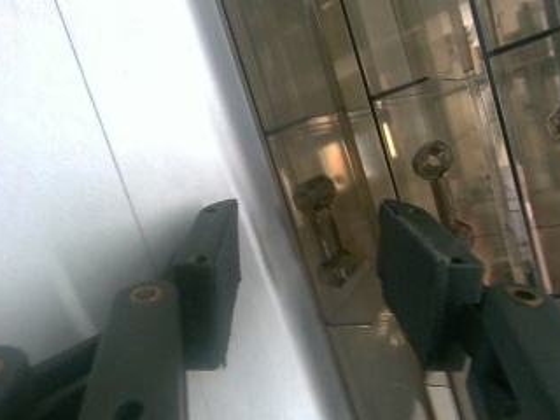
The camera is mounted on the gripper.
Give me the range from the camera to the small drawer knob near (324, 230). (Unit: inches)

4.7 inches

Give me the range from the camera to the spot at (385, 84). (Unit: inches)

4.6 inches

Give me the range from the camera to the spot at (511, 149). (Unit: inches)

4.1 inches

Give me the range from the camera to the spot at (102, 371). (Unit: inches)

1.9 inches

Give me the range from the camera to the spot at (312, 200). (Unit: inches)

4.6 inches

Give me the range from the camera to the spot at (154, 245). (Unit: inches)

3.7 inches

